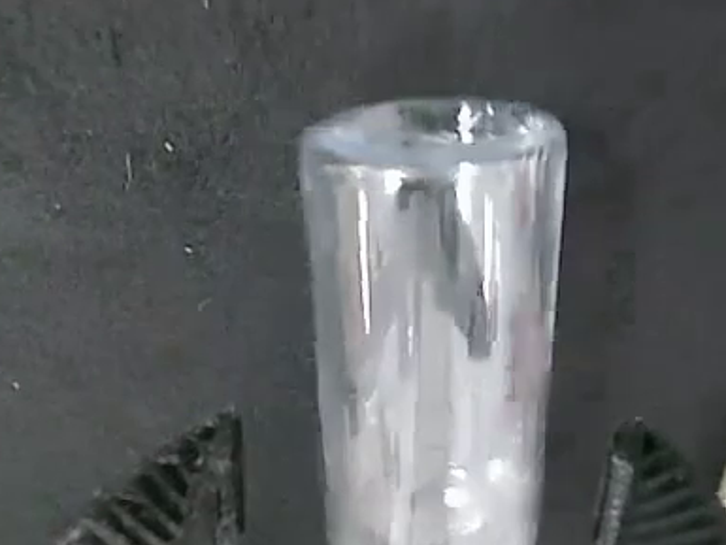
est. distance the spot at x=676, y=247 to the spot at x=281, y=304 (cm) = 7.8
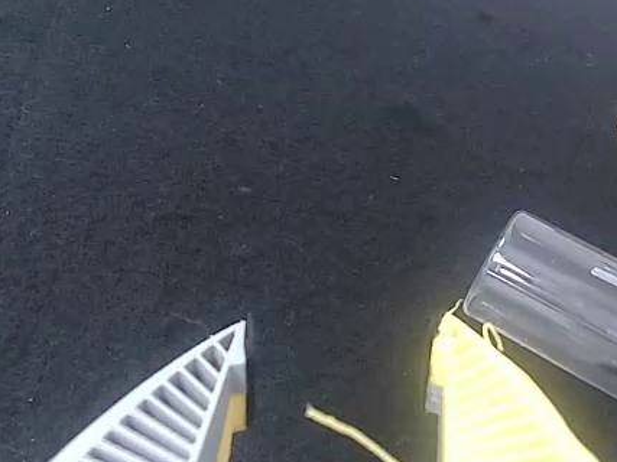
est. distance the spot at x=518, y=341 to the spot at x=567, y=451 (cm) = 15.0
